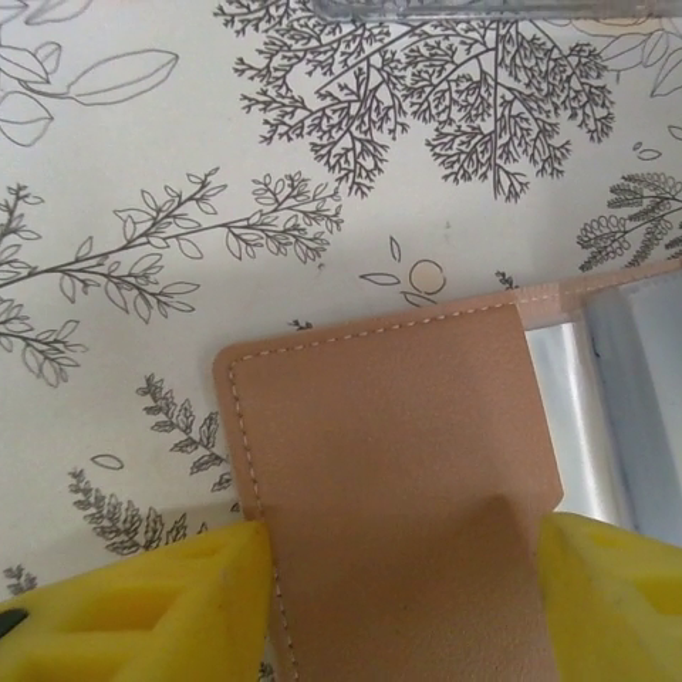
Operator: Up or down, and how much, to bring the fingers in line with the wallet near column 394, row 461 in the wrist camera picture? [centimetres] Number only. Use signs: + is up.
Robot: 0.7
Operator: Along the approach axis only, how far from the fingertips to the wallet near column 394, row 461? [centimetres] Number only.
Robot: 1.4
